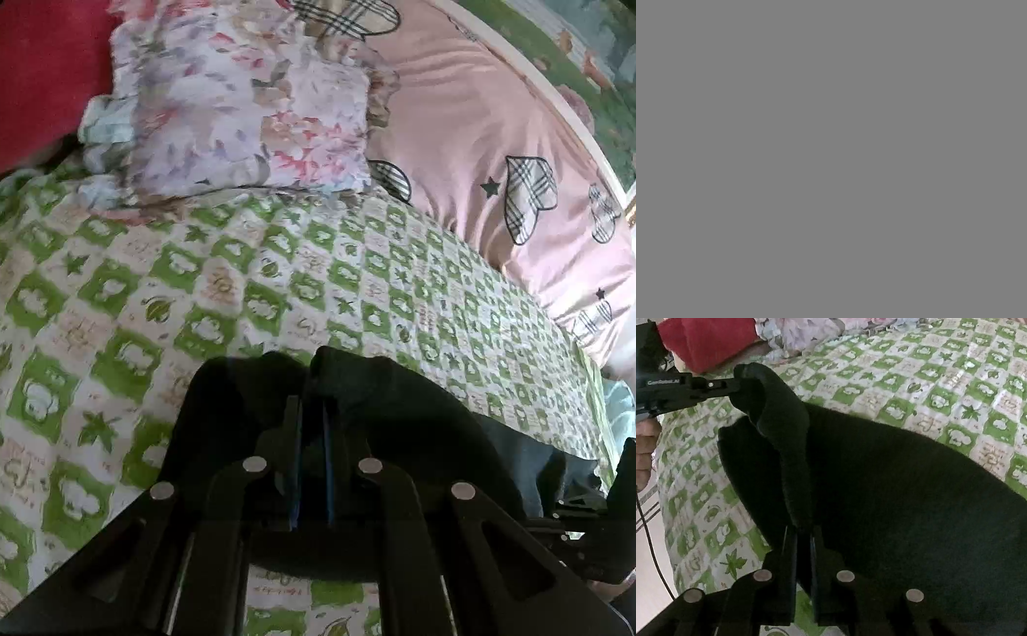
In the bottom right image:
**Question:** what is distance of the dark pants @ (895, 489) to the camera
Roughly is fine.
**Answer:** 0.15 meters.

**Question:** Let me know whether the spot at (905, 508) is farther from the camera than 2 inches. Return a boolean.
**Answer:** True

